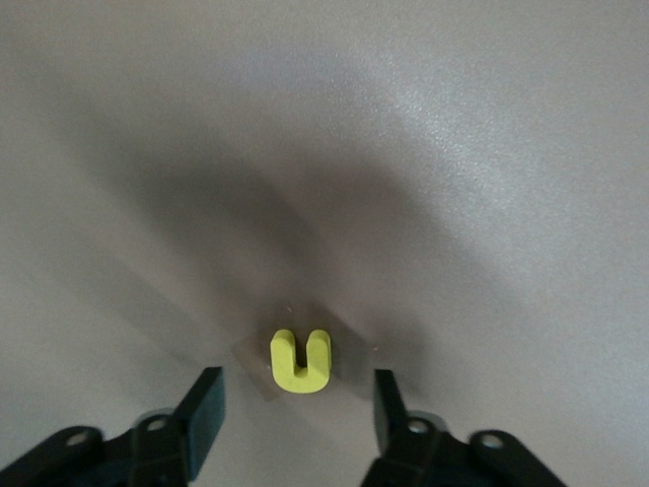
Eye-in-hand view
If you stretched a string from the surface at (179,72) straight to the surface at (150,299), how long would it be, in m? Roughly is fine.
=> 0.09 metres.
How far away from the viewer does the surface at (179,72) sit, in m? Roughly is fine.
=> 0.14 metres.
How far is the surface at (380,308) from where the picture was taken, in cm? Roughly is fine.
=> 16 centimetres.
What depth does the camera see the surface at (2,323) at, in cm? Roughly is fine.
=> 17 centimetres.
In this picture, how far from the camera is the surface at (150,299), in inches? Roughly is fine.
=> 6 inches.
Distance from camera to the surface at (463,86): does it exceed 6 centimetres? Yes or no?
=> Yes.
